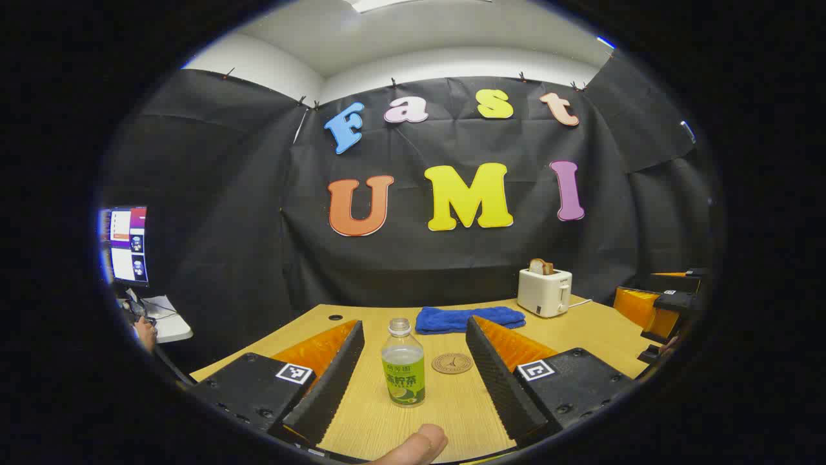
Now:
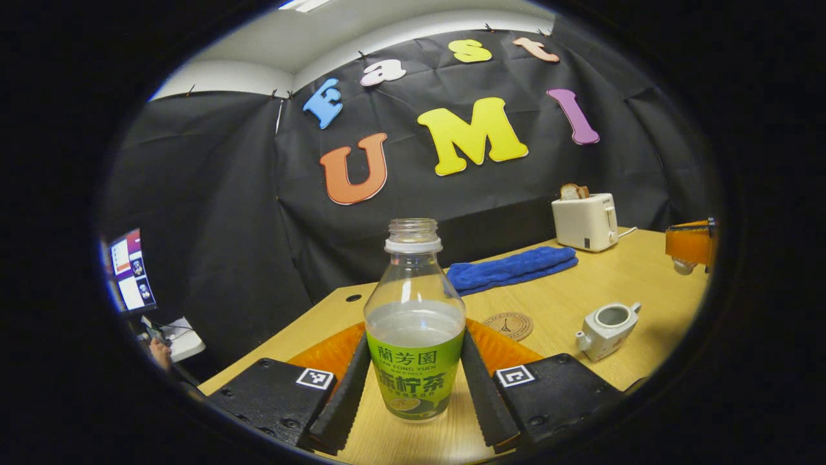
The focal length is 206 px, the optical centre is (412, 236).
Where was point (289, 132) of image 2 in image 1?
[306, 146]
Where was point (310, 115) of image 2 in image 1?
[329, 135]
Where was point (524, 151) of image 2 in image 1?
[509, 221]
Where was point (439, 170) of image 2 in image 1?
[431, 225]
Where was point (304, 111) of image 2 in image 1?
[325, 129]
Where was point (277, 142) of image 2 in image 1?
[292, 153]
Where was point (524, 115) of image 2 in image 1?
[521, 186]
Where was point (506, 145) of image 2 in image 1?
[495, 213]
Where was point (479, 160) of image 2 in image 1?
[467, 223]
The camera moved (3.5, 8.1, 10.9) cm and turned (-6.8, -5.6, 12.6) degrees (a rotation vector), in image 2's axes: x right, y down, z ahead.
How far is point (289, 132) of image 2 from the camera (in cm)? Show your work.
Same point in image 1: (306, 146)
Lens distortion: too large to triangulate
Depth ≈ 78.1 cm
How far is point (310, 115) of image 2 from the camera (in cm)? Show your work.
Same point in image 1: (329, 135)
Lens distortion: too large to triangulate
Depth ≈ 77.1 cm
